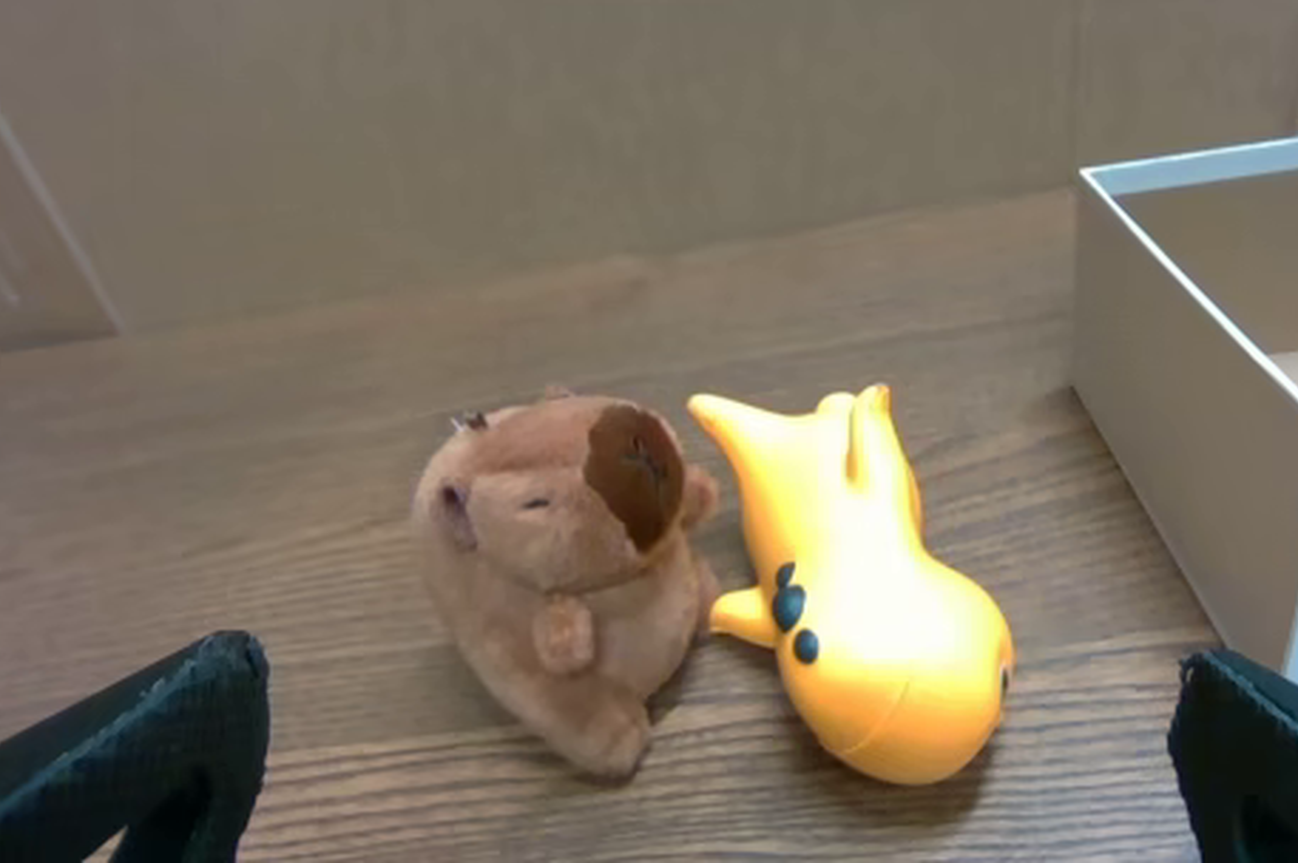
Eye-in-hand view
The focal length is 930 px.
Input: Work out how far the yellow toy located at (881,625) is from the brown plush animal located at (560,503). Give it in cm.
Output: It comes to 9.0 cm.
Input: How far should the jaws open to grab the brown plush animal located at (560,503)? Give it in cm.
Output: 9.9 cm
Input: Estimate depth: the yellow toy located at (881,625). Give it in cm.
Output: It's about 23.9 cm away.
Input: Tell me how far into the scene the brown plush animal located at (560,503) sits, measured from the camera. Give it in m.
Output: Around 0.247 m.
